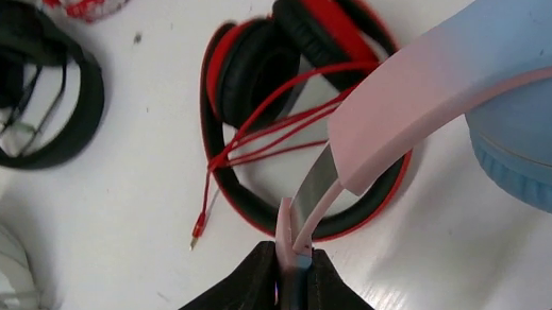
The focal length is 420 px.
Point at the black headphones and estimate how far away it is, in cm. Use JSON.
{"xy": [12, 35], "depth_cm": 40.1}
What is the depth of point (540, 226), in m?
0.29
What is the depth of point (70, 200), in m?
0.44
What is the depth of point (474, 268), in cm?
30.2
